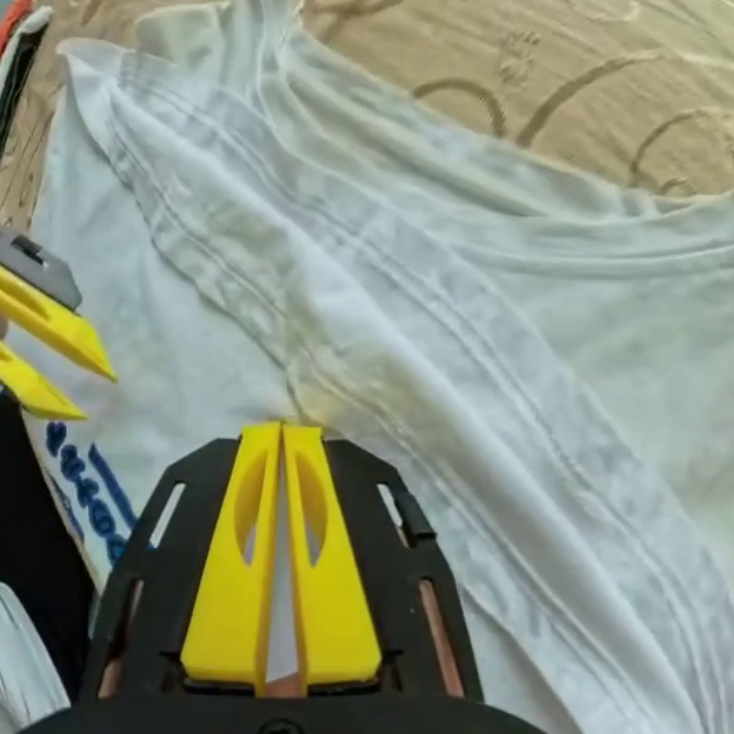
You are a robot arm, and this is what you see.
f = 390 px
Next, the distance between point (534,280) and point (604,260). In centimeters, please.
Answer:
3.4 centimeters.
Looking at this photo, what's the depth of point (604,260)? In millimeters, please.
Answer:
156 millimeters.
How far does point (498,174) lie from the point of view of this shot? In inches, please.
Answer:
7.1 inches.
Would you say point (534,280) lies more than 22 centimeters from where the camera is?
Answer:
Nope.
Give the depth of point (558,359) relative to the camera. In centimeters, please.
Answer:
15.9 centimeters.
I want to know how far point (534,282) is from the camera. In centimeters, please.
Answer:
16.8 centimeters.
